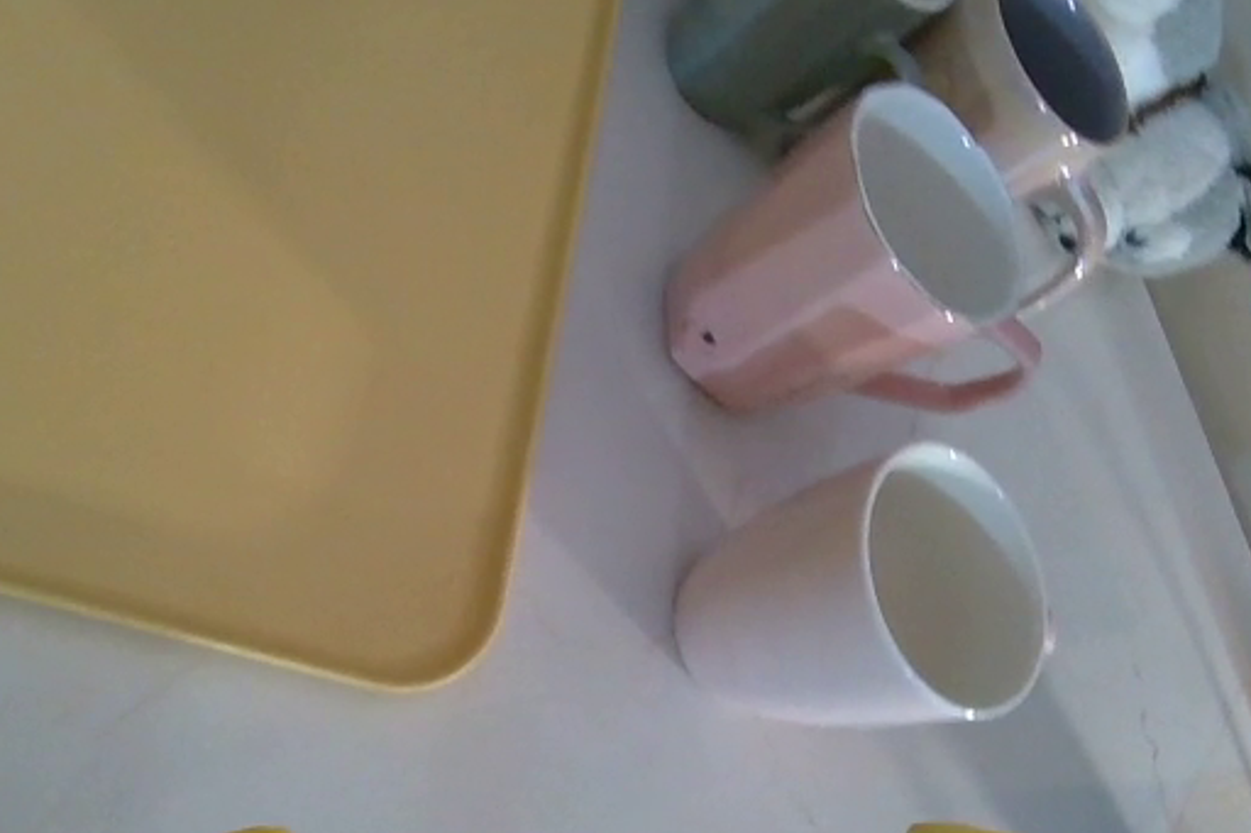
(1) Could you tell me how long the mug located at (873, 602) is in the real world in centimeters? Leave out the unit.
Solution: 11.6
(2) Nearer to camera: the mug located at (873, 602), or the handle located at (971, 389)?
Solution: mug
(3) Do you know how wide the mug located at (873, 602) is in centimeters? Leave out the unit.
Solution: 7.3
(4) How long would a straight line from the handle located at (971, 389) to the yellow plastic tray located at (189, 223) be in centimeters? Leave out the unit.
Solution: 27.4
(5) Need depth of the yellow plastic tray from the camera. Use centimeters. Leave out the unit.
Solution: 28.3
